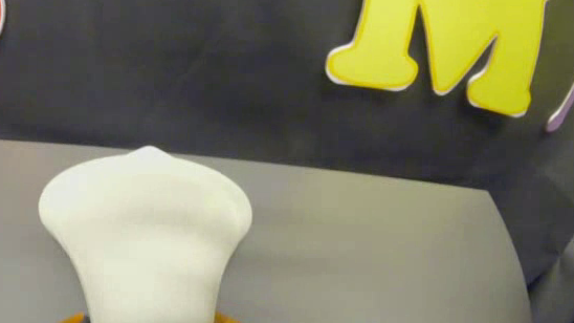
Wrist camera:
| pixel of the black cloth booth wall | (158,15) |
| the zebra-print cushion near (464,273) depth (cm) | Zebra-print cushion not found |
| depth to the spot at pixel (44,115) (cm) | 34.5 |
